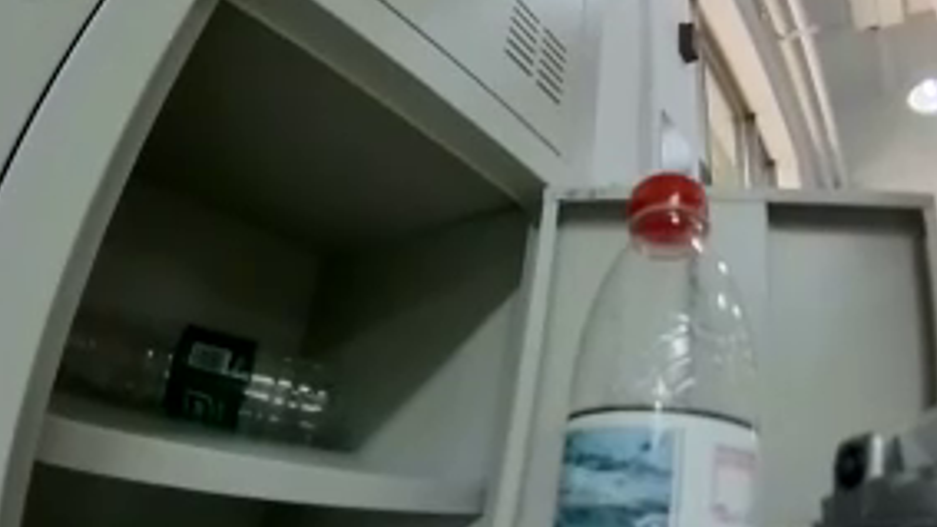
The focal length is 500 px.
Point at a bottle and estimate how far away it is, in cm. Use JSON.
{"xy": [657, 475], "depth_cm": 12.8}
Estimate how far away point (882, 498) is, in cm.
12.2
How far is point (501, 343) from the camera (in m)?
0.397
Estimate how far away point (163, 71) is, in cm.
17.6
